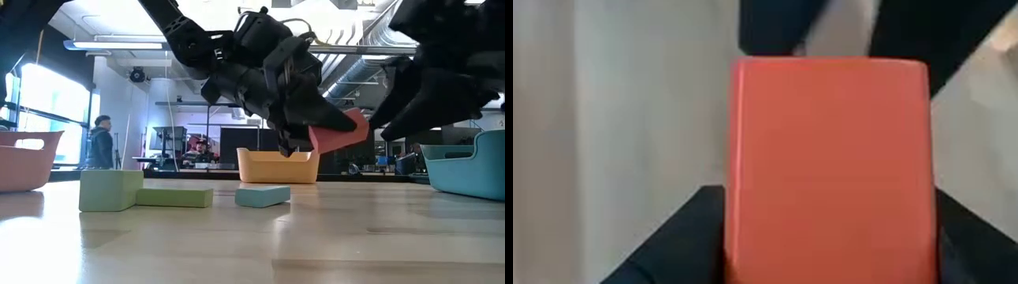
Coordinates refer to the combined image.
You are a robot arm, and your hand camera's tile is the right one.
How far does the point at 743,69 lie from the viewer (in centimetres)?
8.9

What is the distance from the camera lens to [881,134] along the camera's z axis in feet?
0.286

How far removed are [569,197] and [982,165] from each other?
0.171 metres

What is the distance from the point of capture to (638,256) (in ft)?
0.254

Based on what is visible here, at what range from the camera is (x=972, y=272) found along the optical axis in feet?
0.247

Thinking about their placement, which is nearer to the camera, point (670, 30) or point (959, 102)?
point (670, 30)

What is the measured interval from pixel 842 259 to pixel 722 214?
0.021 metres

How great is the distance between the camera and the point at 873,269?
0.082m

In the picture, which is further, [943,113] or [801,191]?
[943,113]

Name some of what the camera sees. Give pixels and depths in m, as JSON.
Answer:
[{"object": "red block", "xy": [829, 236], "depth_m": 0.083}]

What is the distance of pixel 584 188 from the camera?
0.558ft

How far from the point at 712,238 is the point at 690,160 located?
0.355ft

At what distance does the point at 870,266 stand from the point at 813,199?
0.46 inches

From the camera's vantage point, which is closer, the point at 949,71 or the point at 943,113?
the point at 949,71

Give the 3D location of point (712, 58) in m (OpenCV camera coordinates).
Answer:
(-0.019, -0.030, 0.218)

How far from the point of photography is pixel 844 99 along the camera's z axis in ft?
0.290

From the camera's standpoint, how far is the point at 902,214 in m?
0.084

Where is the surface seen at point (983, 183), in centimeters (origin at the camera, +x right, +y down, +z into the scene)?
(9.0, 1.7, 25.1)
